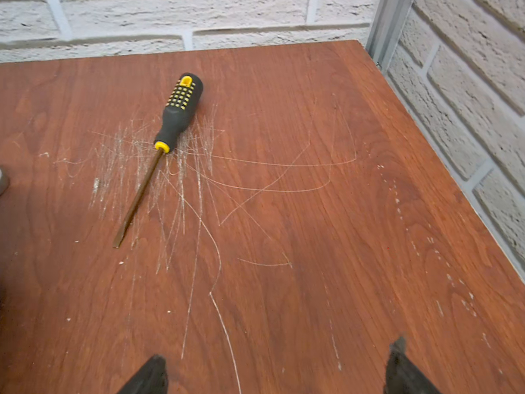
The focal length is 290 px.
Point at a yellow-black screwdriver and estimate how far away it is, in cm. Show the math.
Position in the image: (179, 111)
Edge pixels: (113, 246), (196, 76)
Span in the image = √((196 − 113)² + (246 − 76)²) = 189 px
True span ≈ 18.2 cm
Depth = focal length × true span ÷ span in the image = 290 × 18.2 ÷ 189 = 27.9 cm
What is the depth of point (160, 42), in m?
0.386
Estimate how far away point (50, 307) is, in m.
0.201
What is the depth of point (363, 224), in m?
0.258
